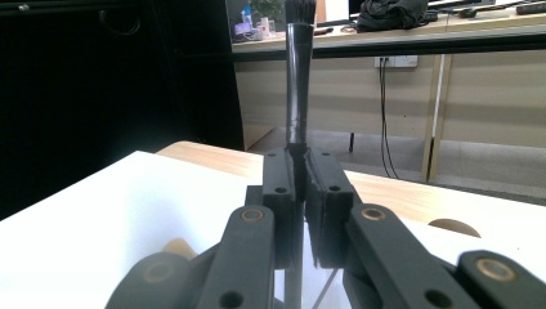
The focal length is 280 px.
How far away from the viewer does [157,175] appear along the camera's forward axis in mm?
457

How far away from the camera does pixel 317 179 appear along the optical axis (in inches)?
3.30

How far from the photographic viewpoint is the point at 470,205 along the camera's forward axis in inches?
12.88

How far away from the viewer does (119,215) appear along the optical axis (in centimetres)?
37.3

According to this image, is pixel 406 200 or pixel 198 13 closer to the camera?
pixel 406 200

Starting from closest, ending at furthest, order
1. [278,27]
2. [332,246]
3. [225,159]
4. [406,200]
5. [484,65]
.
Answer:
[332,246] < [406,200] < [225,159] < [484,65] < [278,27]

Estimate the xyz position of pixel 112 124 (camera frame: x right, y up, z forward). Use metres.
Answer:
(-0.587, 0.110, 1.022)

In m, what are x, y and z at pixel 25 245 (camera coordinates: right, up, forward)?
(-0.308, -0.114, 0.346)

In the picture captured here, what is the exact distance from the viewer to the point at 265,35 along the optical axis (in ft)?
6.038

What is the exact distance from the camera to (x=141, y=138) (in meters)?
1.132

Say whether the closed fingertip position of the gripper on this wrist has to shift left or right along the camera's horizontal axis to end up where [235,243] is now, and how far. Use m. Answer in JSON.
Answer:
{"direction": "left", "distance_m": 0.017}

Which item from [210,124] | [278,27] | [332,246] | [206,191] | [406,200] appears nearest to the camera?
[332,246]

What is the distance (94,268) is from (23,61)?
2.823 feet

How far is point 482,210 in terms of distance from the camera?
0.316 meters

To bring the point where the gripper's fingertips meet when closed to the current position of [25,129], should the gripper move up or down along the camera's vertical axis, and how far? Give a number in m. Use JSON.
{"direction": "up", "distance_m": 0.077}

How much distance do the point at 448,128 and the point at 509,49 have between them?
0.585 m

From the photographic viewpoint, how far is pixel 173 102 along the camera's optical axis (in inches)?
50.04

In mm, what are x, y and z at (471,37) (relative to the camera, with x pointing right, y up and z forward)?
(552, 322, 768)

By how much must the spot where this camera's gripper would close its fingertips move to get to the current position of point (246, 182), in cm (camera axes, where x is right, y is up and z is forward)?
(-4.6, -3.4, 29.0)

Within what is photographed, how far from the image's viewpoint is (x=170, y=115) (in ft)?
4.196

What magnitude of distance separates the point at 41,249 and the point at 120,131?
802 mm

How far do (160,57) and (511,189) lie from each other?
5.630ft

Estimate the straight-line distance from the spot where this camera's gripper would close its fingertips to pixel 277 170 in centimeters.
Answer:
2.3

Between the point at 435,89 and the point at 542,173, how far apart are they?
0.725 meters

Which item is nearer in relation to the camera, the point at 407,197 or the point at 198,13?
the point at 407,197

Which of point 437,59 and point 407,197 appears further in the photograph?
point 437,59

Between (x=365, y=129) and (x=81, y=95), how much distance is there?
1239 mm
